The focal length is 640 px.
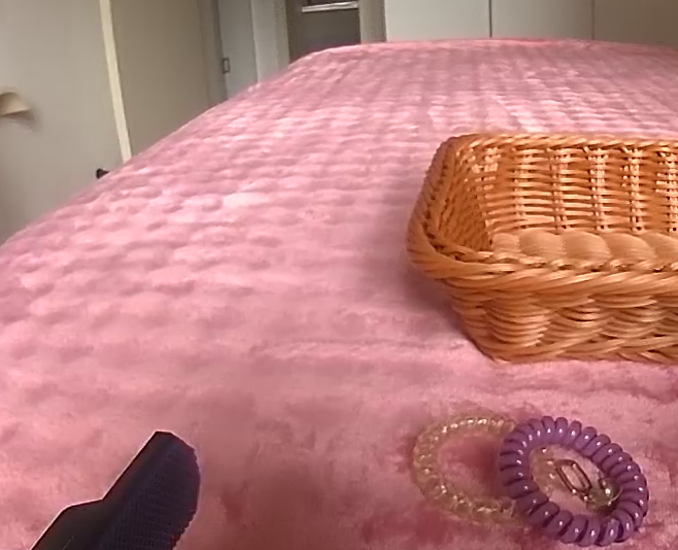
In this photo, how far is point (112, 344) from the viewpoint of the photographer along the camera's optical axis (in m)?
0.314

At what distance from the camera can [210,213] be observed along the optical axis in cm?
47.3

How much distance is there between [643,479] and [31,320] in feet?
1.083

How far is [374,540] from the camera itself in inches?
7.46

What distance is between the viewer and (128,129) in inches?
89.15

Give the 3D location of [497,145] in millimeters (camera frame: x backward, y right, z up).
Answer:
(-378, 97, 80)

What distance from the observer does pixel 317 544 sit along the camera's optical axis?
0.190 metres

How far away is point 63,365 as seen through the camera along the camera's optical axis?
0.983ft

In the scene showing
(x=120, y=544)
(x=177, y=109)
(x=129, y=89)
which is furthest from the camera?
(x=177, y=109)

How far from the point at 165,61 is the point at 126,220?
7.425 ft

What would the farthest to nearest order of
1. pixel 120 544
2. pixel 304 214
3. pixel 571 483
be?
pixel 304 214
pixel 571 483
pixel 120 544

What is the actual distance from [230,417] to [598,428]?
0.477 ft

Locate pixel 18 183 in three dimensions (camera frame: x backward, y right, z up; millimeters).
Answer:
(-1805, -1022, 273)

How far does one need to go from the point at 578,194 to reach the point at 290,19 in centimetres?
391.2

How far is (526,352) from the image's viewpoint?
0.857 feet

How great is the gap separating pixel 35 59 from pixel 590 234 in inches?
77.28

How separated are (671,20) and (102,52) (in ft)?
6.592

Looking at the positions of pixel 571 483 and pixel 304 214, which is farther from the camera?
pixel 304 214

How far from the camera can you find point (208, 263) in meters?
0.393

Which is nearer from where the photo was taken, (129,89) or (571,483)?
(571,483)

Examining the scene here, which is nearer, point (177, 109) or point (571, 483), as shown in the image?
point (571, 483)

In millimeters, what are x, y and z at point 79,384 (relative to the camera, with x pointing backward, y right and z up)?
(-283, -125, -52)

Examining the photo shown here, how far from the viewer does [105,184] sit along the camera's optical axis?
588 millimetres
